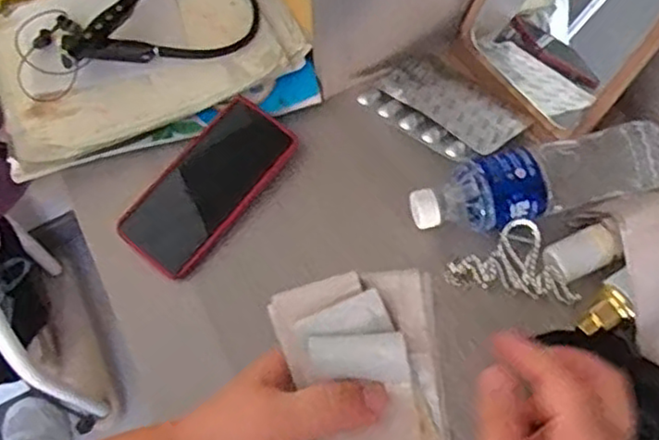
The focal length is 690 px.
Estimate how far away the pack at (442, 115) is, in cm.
63.6
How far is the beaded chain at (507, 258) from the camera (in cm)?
57.2
